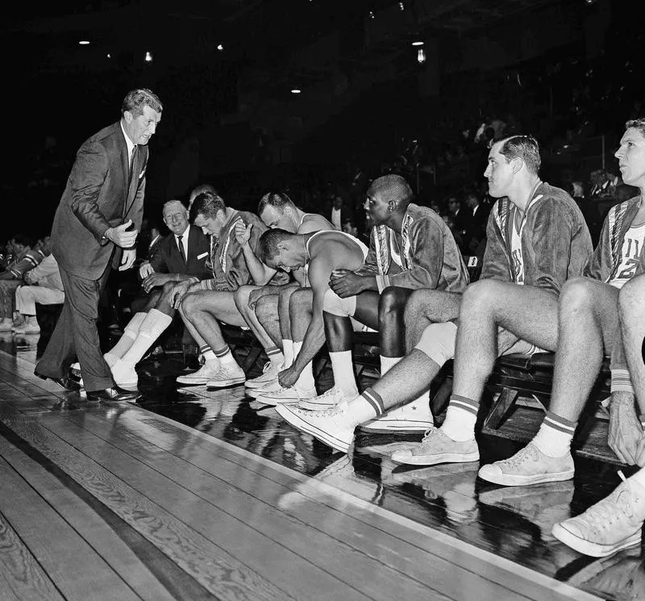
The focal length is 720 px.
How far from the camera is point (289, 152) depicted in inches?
567

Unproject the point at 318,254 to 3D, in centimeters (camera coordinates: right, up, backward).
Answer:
(-2, 19, -299)

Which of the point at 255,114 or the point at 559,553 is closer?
the point at 559,553

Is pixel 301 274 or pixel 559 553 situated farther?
pixel 301 274

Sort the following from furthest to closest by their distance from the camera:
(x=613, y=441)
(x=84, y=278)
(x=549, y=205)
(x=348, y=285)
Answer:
1. (x=84, y=278)
2. (x=348, y=285)
3. (x=549, y=205)
4. (x=613, y=441)

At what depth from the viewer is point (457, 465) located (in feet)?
6.70

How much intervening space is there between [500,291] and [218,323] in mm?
2299

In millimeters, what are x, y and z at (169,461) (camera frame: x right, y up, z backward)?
(-442, -464, -2086)

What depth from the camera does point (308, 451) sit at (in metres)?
2.23

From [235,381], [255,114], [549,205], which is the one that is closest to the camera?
[549,205]

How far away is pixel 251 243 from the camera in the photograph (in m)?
3.96

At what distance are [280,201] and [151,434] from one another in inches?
60.9

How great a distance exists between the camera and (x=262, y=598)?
1142 millimetres

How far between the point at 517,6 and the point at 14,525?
1206 cm

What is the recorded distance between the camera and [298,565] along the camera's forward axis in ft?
4.21

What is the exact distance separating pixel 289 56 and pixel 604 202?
916 cm

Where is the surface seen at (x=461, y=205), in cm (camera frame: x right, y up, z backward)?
(160, 110, -831)

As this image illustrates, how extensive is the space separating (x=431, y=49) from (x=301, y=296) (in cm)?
1100

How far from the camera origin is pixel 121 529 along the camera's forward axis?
4.85ft

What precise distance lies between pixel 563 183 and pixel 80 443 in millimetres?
7250

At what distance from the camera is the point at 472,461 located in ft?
6.73

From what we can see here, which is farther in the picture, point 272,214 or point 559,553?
point 272,214

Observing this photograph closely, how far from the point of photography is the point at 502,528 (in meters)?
1.50
